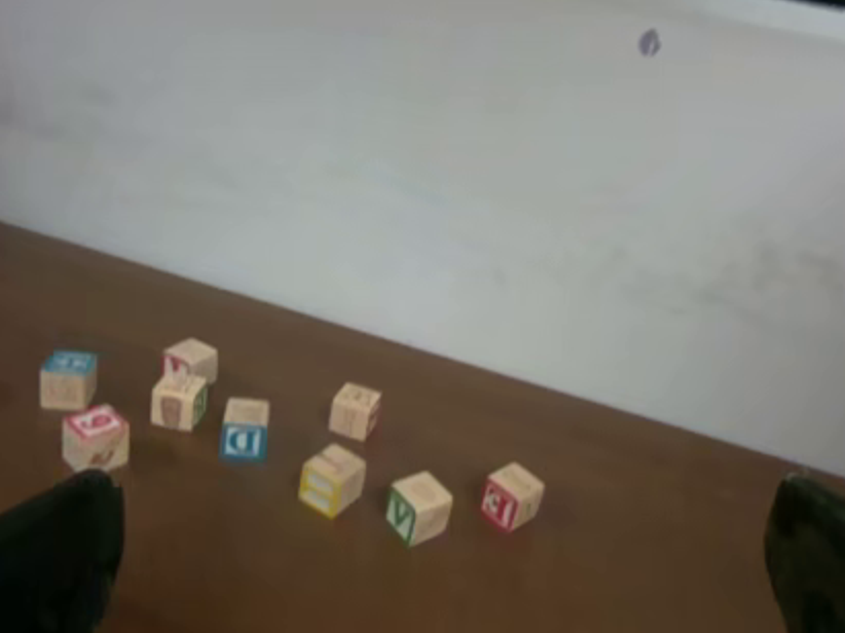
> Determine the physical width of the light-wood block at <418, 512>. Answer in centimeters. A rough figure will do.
4 cm
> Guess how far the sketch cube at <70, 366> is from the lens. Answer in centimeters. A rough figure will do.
48 cm
